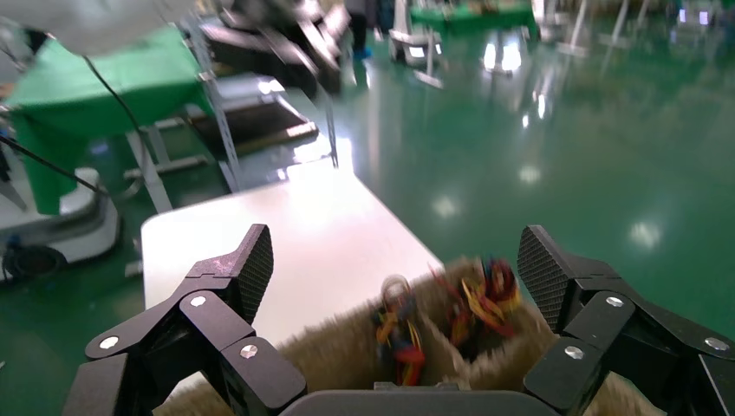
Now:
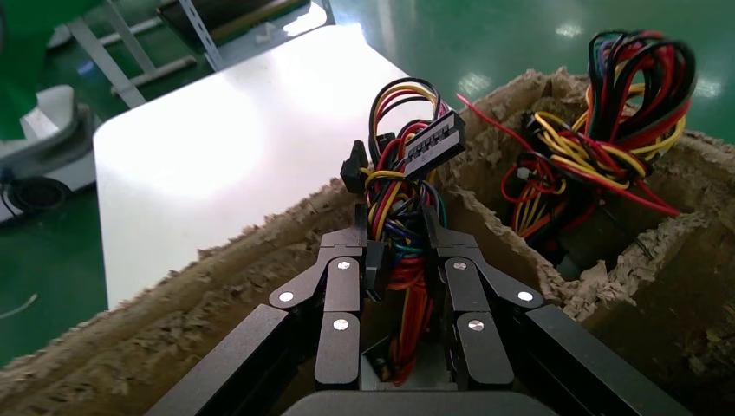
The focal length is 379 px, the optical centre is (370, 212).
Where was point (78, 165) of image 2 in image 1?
[83, 240]
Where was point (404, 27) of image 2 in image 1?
[390, 160]
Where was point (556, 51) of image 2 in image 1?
[511, 199]
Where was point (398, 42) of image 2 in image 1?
[384, 172]
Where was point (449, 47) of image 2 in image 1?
[426, 182]
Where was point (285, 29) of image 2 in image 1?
[295, 151]
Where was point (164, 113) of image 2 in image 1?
[202, 218]
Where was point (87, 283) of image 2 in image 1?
[61, 355]
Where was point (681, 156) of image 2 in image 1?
[521, 311]
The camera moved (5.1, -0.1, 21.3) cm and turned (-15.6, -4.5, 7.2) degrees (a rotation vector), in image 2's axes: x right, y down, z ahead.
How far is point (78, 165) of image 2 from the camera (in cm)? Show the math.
Same point in image 1: (83, 240)
Lens distortion: small
With the camera's turn undone = (83, 240) rotated by (15.6, 4.5, -7.2) degrees = (125, 170)
Parallax in x = 125 - 78 = 47 px
Pixels from centre = 125 - 370 = -245 px
Depth = (focal length · move right - pixels from centre · move ahead) / parallax = (379 · 5.1 - (-245) · 21.3) / 47 = (1932.9 - (-5218.5)) / 47 = 7151.4 / 47 = 152.2 cm
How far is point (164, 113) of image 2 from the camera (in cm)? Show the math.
Same point in image 1: (202, 218)
Lens distortion: small
With the camera's turn undone = (202, 218) rotated by (15.6, 4.5, -7.2) degrees = (228, 134)
Parallax in x = 228 - 164 = 64 px
Pixels from centre = 228 - 370 = -142 px
Depth = (focal length · move right - pixels from centre · move ahead) / parallax = (379 · 5.1 - (-142) · 21.3) / 64 = (1932.9 - (-3024.6)) / 64 = 4957.5 / 64 = 77.5 cm
